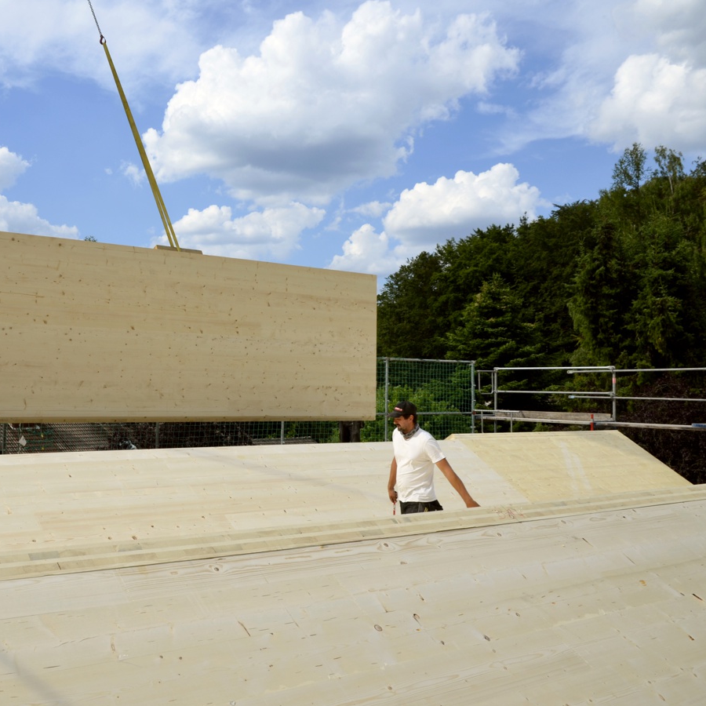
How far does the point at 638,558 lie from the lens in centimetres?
346

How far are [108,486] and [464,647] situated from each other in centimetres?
549

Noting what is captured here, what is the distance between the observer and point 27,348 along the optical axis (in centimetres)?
937

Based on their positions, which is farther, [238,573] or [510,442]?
[510,442]

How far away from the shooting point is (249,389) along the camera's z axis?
427 inches

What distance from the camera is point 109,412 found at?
9.87 metres

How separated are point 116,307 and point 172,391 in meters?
1.36

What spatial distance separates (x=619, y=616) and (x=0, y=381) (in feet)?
27.1

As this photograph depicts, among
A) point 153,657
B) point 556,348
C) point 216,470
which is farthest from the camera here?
point 556,348

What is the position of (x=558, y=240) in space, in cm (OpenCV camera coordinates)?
(1062, -583, 3889)

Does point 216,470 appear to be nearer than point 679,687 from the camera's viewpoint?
No

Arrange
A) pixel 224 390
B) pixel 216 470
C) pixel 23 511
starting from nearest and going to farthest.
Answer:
1. pixel 23 511
2. pixel 216 470
3. pixel 224 390

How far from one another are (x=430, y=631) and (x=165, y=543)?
990 millimetres

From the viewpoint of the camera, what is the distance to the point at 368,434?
18.6m

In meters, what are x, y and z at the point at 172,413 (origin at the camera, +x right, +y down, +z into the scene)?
(-2.48, 0.82, 10.27)

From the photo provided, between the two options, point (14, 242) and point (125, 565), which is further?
point (14, 242)

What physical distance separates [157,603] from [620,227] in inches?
1358

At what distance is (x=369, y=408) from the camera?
11913 mm

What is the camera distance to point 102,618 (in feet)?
7.37

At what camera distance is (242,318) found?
35.5 feet

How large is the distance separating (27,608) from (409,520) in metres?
1.58

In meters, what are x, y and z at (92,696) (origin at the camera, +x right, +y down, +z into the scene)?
(-0.71, 0.93, 2.03)

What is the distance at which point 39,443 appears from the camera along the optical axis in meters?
11.0
